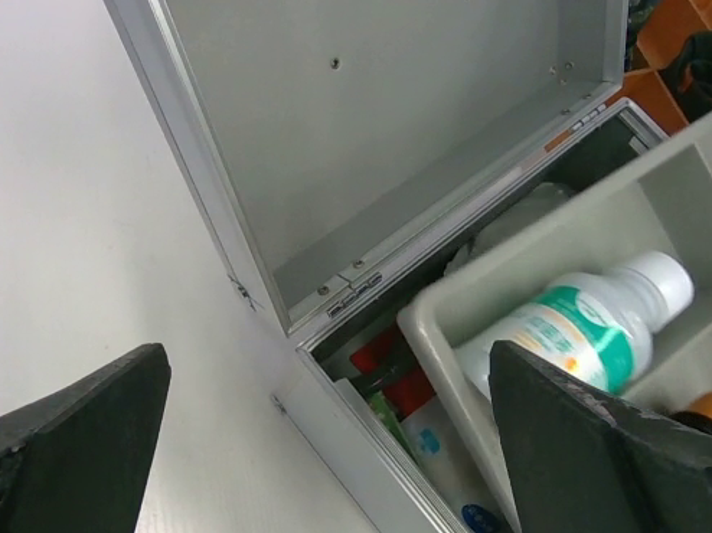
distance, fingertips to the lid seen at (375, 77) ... 155 mm.
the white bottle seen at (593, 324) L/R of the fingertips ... Right.
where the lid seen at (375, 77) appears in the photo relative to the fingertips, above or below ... Above.
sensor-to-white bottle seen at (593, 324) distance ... 200 mm.
